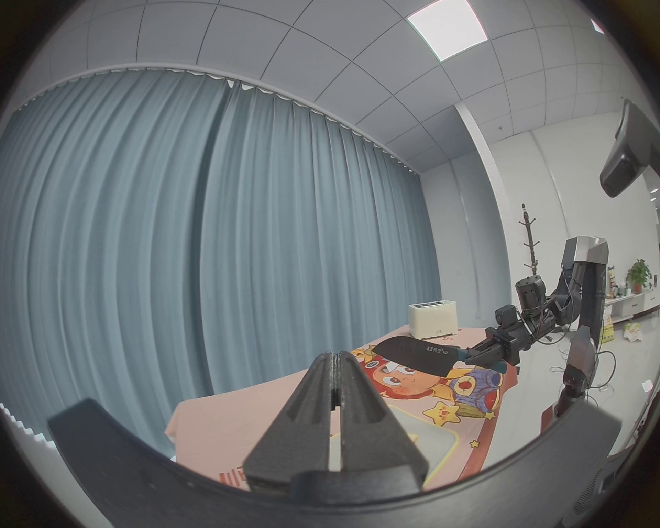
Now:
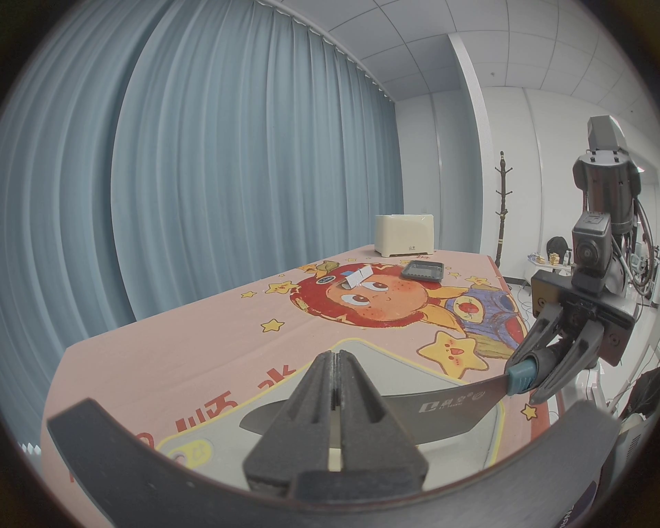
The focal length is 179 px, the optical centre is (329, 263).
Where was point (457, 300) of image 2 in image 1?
[459, 380]
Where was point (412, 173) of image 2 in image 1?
[443, 238]
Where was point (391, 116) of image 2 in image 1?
[417, 188]
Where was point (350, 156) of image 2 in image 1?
[385, 237]
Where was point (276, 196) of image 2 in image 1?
[327, 283]
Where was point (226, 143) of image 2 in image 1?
[286, 242]
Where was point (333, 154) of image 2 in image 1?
[371, 239]
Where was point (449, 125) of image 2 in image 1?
[470, 188]
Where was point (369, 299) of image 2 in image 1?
[400, 380]
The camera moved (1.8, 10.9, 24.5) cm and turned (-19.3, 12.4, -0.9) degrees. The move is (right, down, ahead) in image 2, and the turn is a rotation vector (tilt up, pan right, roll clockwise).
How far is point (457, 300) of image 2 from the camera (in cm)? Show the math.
Match in image 1: (459, 380)
Lens distortion: too large to triangulate
Depth by eye ≈ 29.9 cm
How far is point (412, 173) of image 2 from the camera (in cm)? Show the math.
Match in image 1: (443, 238)
Lens distortion: too large to triangulate
Depth by eye ≈ 249.7 cm
